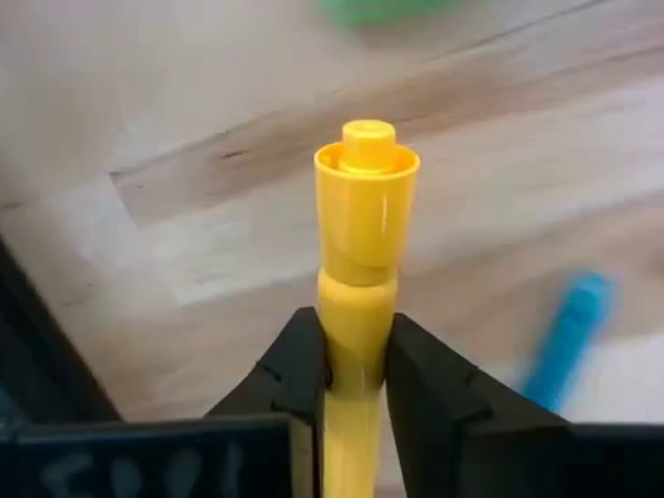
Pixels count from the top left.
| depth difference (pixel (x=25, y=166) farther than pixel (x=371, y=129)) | 4.4 cm |
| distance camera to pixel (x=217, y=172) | 11.6 cm |
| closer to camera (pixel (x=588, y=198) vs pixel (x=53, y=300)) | pixel (x=588, y=198) |
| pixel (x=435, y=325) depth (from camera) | 13.0 cm |
